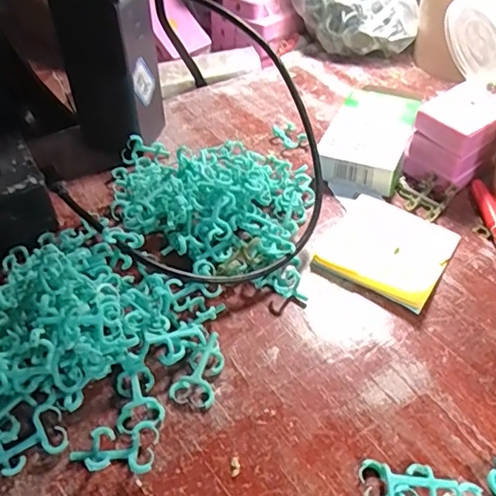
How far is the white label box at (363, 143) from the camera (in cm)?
41.9
